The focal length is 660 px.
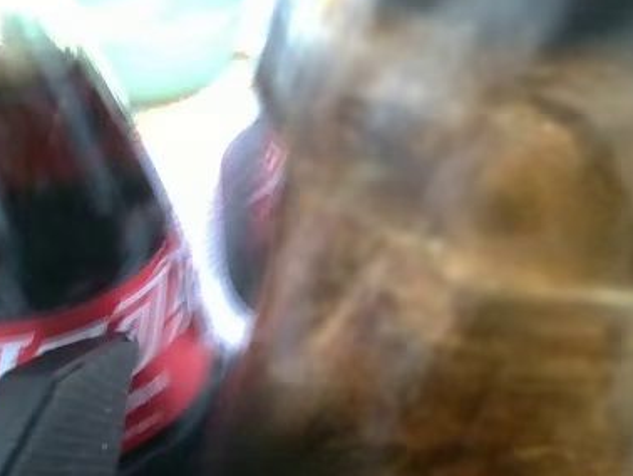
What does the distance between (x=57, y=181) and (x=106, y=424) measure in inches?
1.67

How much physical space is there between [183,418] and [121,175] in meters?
0.046

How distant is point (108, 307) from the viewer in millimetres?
113

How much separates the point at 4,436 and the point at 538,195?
57 millimetres

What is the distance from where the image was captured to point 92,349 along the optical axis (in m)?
0.087

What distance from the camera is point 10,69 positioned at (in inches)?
4.03

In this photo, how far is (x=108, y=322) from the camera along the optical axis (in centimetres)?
11.3

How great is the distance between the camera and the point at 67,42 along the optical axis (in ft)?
0.372

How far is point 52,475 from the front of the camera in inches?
2.70

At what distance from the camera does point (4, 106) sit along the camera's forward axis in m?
0.102

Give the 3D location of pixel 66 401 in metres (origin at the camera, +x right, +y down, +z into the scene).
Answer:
(-0.029, 0.019, 0.074)

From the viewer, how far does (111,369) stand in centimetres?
8.9

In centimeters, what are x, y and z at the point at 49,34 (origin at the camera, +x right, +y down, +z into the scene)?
(-4.3, -3.3, 11.0)

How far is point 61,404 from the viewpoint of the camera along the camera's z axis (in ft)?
0.236

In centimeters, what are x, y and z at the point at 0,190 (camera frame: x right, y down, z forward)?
(-5.0, -0.7, 10.4)

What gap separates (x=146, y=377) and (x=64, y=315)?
19 millimetres
